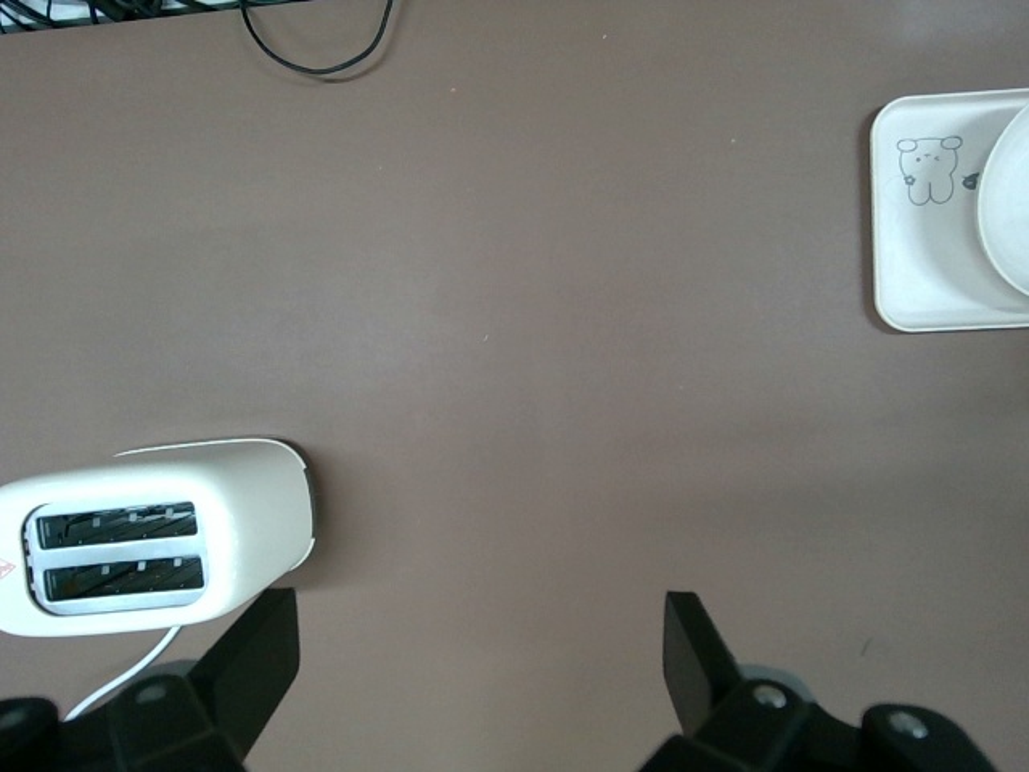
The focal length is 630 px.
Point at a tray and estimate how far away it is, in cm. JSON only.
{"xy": [938, 282], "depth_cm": 59.2}
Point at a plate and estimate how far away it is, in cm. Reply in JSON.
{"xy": [1005, 176], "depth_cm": 58.6}
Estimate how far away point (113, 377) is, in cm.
64.1
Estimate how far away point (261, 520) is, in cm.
51.7
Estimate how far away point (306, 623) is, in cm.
64.1
